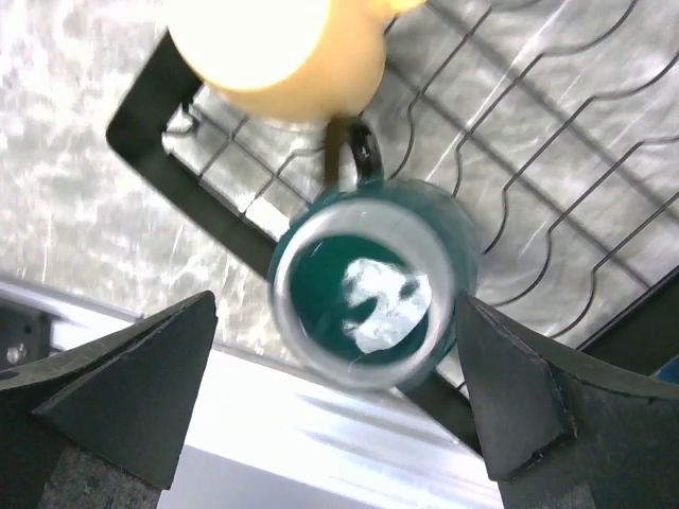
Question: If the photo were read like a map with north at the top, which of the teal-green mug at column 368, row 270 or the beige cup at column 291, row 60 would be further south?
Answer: the teal-green mug

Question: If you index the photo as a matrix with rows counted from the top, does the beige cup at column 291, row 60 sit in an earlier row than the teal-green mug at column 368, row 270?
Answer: yes

